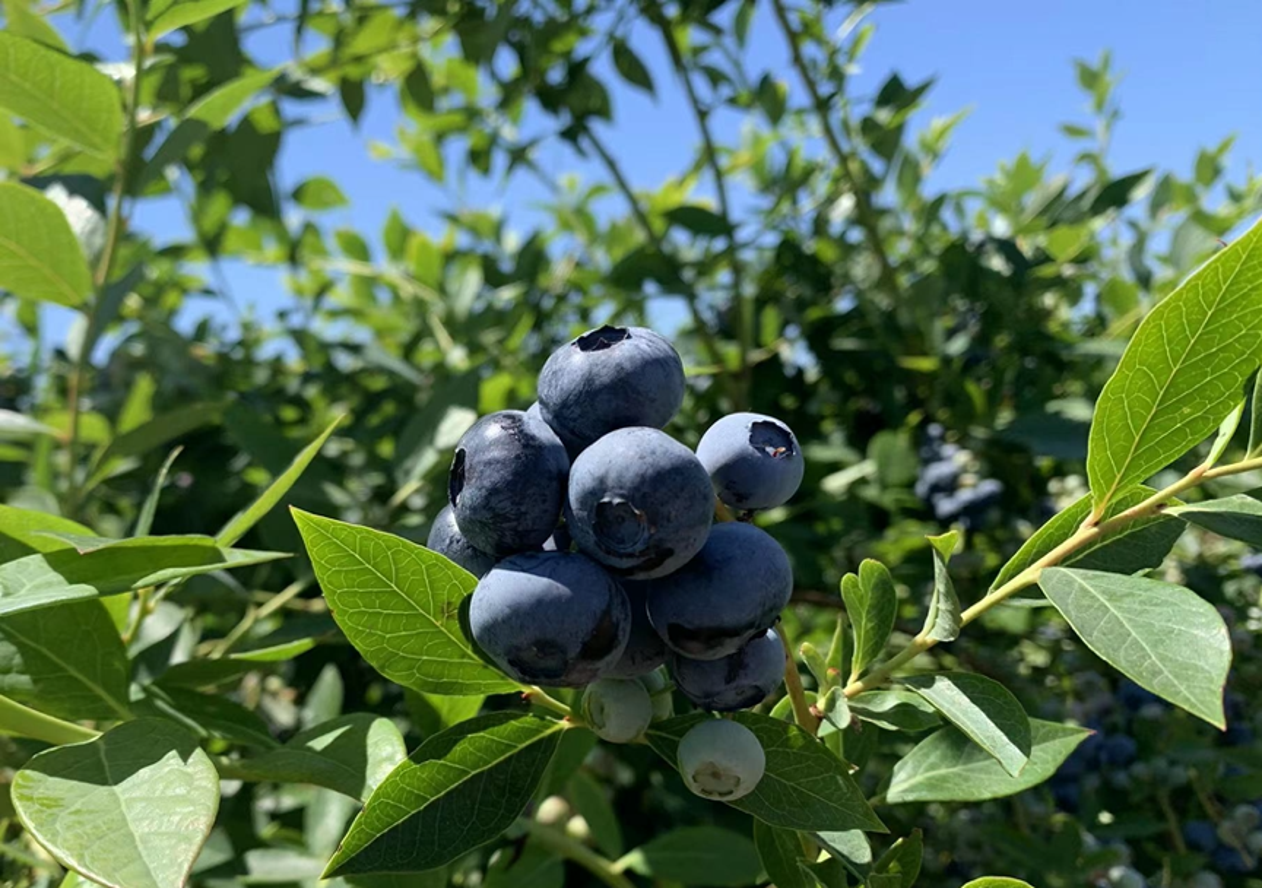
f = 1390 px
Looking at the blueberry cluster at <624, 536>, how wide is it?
41 mm.
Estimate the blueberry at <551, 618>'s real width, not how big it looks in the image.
18 mm.
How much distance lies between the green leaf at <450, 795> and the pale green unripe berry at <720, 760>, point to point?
33 mm.
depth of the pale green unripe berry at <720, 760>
156 mm.
